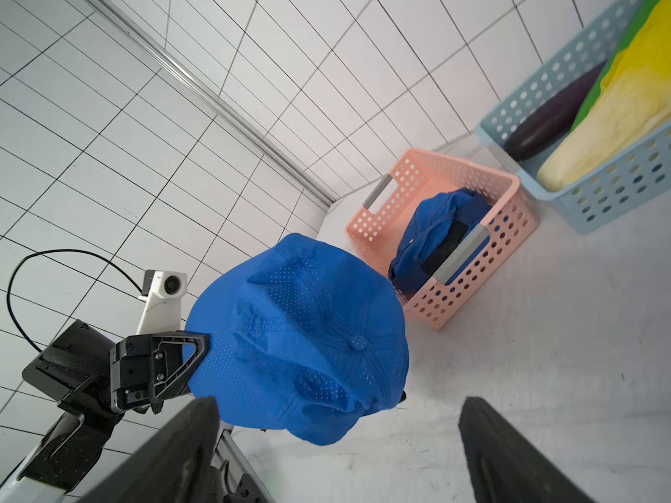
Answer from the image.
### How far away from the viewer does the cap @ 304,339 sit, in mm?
207 mm

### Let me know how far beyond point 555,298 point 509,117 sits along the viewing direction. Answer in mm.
113 mm

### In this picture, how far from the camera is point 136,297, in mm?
667 mm

